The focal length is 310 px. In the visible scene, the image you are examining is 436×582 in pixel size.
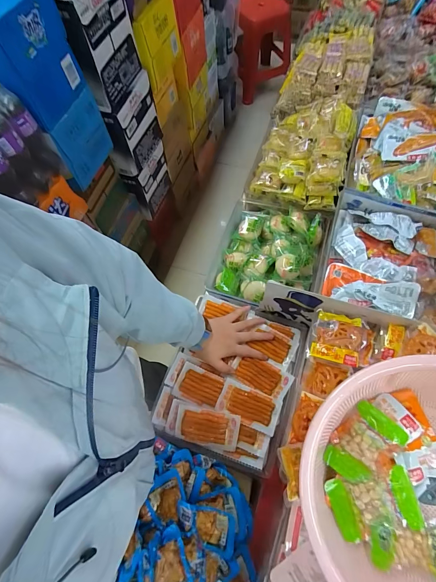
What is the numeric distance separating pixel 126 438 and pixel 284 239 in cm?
60.8

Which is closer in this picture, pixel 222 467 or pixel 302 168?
pixel 222 467

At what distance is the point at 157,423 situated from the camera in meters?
0.599

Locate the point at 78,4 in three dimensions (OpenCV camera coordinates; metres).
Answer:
(-0.346, -0.709, 0.759)

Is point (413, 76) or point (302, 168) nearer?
point (302, 168)

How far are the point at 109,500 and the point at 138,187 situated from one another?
1165 millimetres

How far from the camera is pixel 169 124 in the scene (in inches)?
52.44

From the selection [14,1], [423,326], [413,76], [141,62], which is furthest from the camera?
[141,62]

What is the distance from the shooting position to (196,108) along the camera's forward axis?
150.0 centimetres

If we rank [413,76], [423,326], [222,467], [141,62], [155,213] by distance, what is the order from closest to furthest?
[423,326] < [222,467] < [413,76] < [141,62] < [155,213]

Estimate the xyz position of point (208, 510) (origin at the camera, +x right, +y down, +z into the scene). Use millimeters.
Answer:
(-16, 355, 497)

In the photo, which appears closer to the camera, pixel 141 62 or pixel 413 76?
pixel 413 76

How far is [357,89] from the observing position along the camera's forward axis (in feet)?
2.629

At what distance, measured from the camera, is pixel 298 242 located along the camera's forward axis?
0.747m

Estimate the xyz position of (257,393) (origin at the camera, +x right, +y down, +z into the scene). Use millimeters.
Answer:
(79, 202, 608)

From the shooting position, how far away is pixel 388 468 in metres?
0.425

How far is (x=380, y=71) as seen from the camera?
0.876m

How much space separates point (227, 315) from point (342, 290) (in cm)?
24.0

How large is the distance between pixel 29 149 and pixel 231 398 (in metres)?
0.755

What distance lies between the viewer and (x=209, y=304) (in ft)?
2.224

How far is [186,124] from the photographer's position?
147.3 centimetres

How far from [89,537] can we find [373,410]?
1.302 ft

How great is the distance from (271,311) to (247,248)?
211mm
